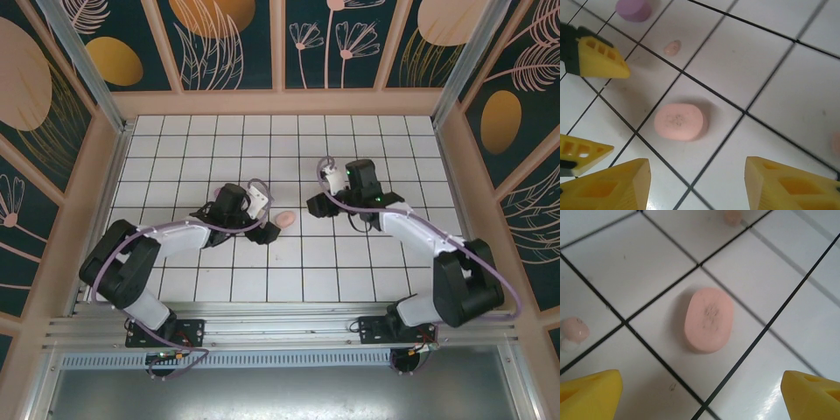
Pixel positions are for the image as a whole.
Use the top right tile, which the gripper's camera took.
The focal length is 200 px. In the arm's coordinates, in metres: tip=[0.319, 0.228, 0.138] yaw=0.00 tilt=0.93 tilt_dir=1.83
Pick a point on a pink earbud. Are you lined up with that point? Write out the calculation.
Pink earbud: at (672, 48)
Where the gripper would land, going straight down: (738, 176)
Gap right in the picture: about -0.071 m
Gap up in the picture: about 0.164 m
Picture right, in the arm's axes = (cos(yaw), sin(yaw)) = (cos(0.00), sin(0.00)) = (1.000, 0.000)
Picture up, in the arm's axes = (-sin(yaw), cos(yaw)) = (0.000, 1.000)
Move = gap right * picture right + gap up * picture up = -0.071 * (1.000, 0.000) + 0.164 * (0.000, 1.000) = (-0.071, 0.164) m
New position = tip + move = (0.319, 0.228) + (-0.071, 0.164) = (0.248, 0.392) m
Distance to move = sqrt((-0.071)^2 + 0.164^2) = 0.179 m
Lined up (within 0.02 m)? 0.179 >= 0.02, so no
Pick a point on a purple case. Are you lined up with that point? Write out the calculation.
Purple case: at (634, 7)
Where the gripper would land, going straight down: (738, 176)
Gap right in the picture: about -0.132 m
Gap up in the picture: about 0.245 m
Picture right, in the arm's axes = (cos(yaw), sin(yaw)) = (cos(0.00), sin(0.00)) = (1.000, 0.000)
Picture up, in the arm's axes = (-sin(yaw), cos(yaw)) = (0.000, 1.000)
Move = gap right * picture right + gap up * picture up = -0.132 * (1.000, 0.000) + 0.245 * (0.000, 1.000) = (-0.132, 0.245) m
New position = tip + move = (0.319, 0.228) + (-0.132, 0.245) = (0.187, 0.473) m
Distance to move = sqrt((-0.132)^2 + 0.245^2) = 0.278 m
Lined up (within 0.02 m)? 0.278 >= 0.02, so no
